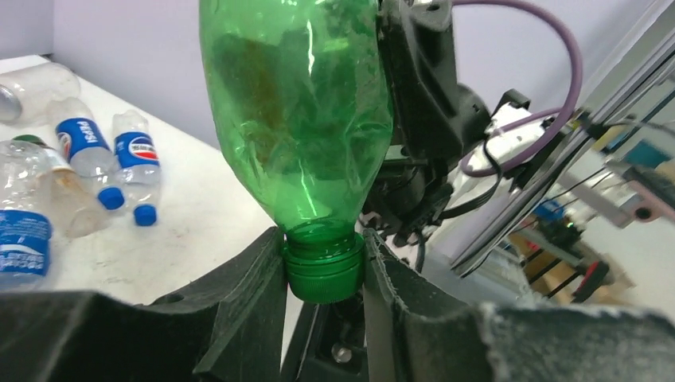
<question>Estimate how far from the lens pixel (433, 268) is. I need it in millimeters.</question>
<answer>767 millimeters</answer>
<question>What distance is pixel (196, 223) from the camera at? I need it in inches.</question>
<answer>22.0 inches</answer>
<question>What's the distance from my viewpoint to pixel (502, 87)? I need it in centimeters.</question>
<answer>68.4 centimeters</answer>
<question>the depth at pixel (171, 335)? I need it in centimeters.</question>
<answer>4.8 centimeters</answer>
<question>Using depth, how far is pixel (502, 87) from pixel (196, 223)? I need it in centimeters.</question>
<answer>63.1 centimeters</answer>
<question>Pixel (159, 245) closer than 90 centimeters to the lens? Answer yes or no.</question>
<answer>Yes</answer>
